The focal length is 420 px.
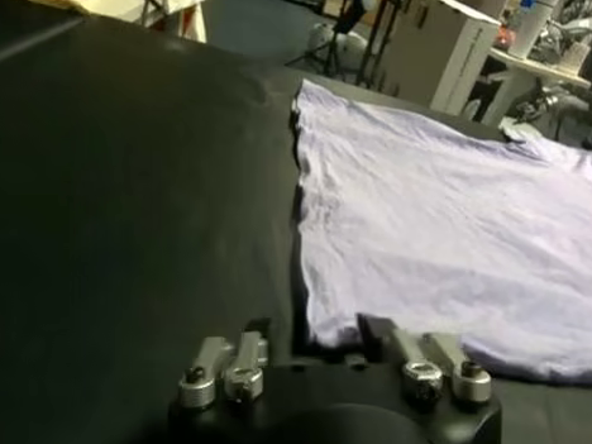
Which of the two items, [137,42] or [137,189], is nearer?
[137,189]

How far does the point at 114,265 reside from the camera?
23.8 centimetres

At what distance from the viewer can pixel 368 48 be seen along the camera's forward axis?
324.5 centimetres

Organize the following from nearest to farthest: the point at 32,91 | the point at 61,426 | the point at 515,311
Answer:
the point at 61,426
the point at 515,311
the point at 32,91

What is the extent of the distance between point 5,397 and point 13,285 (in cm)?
6.3

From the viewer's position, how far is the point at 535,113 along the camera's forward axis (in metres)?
2.072

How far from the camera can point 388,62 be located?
1.834m

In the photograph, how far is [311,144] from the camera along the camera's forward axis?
0.419 meters

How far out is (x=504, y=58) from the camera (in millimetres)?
1314

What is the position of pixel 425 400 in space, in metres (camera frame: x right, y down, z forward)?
(0.048, 0.066, 0.151)

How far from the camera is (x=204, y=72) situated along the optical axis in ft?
1.683

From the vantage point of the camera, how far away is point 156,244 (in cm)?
26.0

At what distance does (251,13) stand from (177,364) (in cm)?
489.9

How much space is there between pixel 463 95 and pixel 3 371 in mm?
1401

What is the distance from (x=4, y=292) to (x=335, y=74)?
3.567m

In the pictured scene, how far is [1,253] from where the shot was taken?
0.224 metres

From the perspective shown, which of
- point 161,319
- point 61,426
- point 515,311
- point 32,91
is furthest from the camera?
point 32,91

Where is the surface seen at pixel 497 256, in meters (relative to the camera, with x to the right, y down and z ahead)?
(0.170, 0.029, 0.344)

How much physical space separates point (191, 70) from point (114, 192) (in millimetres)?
274

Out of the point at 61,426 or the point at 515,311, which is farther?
the point at 515,311

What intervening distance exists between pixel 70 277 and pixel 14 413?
0.248 feet

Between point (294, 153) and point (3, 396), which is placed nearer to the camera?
point (3, 396)

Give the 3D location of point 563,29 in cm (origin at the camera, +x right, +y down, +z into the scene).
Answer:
(155.8, -111.7, 238.1)
